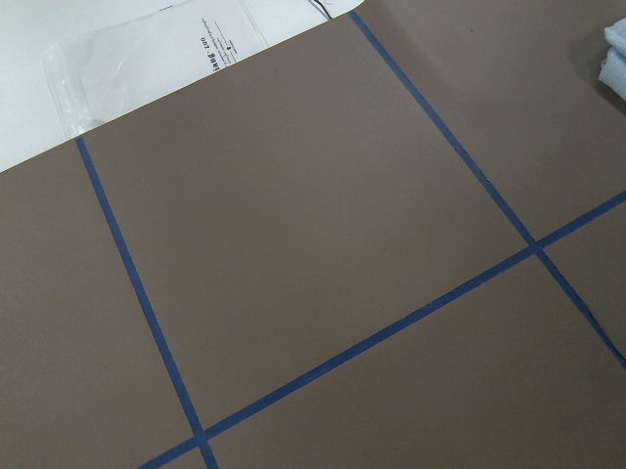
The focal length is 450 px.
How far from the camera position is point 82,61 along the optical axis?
754 millimetres

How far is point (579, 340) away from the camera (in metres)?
0.457

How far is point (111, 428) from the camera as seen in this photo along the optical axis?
1.478ft

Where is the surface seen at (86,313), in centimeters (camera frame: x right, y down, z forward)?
(-24.7, 8.3, 49.4)

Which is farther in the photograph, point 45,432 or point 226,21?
point 226,21

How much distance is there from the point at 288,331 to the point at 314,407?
0.080 m

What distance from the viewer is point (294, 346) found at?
470 millimetres

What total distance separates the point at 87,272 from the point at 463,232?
0.422 meters

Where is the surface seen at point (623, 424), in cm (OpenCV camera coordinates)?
(29.3, 17.8, 42.7)

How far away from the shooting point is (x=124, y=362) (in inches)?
18.62

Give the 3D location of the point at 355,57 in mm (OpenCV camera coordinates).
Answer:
(55, -238, 600)

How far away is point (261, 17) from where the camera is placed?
0.770 metres

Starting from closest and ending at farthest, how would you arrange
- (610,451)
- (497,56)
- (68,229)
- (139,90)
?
1. (610,451)
2. (68,229)
3. (497,56)
4. (139,90)

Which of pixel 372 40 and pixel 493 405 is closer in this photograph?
pixel 493 405

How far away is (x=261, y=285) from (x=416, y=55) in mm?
363

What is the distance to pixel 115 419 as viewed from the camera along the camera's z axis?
1.487 feet

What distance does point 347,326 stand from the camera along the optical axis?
0.474 metres

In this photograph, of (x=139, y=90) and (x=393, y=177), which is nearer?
(x=393, y=177)

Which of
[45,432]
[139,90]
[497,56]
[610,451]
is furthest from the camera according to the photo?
[139,90]

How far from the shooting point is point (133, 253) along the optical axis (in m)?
0.517

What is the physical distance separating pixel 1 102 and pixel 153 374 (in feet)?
1.845

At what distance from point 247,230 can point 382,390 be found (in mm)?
226

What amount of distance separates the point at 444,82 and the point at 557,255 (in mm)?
253
